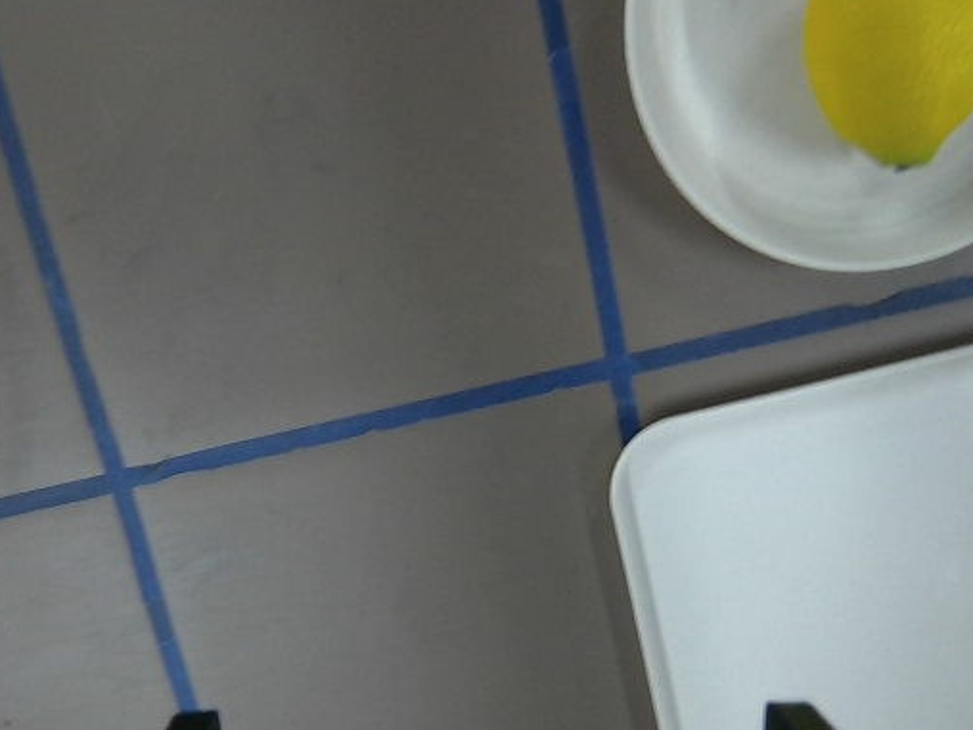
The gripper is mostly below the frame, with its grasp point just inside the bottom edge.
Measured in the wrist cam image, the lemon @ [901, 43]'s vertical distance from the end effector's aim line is 17 centimeters up.
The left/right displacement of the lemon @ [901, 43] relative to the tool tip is 16 centimeters to the right.
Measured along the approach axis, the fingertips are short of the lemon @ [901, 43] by 17 centimeters.
